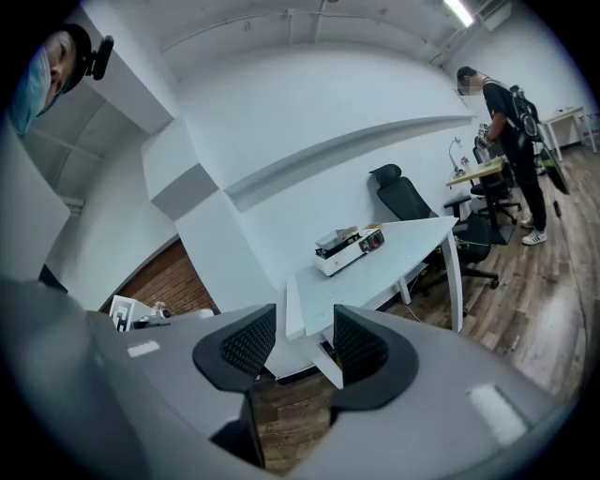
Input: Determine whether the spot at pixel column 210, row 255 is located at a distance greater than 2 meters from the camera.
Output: No.
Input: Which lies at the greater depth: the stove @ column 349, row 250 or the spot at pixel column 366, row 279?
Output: stove @ column 349, row 250
